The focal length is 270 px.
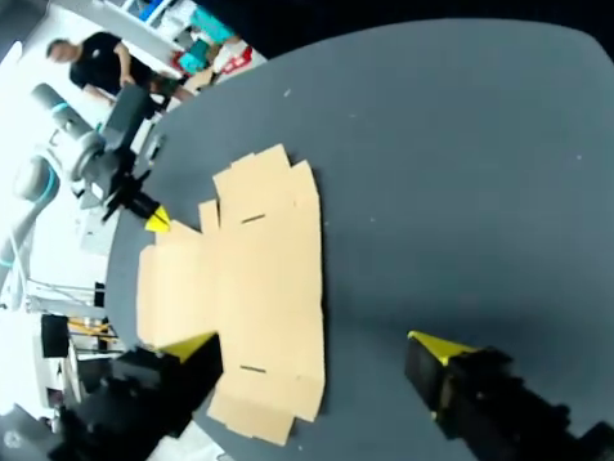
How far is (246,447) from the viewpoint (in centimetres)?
27.0

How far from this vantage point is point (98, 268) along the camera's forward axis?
2396mm

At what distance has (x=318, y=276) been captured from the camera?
27.9 centimetres

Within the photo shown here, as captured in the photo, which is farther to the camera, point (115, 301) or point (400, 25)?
point (115, 301)

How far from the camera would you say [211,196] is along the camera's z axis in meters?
0.435

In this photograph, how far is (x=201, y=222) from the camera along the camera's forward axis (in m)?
0.430

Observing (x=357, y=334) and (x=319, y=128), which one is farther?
(x=319, y=128)

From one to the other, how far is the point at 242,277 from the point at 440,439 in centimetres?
29.7

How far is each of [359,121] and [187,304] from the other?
376 mm

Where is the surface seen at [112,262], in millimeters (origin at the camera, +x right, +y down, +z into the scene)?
(-633, 101, 708)

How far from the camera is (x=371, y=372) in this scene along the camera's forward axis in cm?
22.2

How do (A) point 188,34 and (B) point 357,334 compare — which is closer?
(B) point 357,334

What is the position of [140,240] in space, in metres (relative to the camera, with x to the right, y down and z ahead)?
(-0.416, 0.023, 0.584)

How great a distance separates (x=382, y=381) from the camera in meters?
0.214

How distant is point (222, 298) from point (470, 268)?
12.15 inches

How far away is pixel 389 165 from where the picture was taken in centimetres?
26.9

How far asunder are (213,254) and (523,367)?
409 mm

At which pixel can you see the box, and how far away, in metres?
(256, 276), 0.328 metres
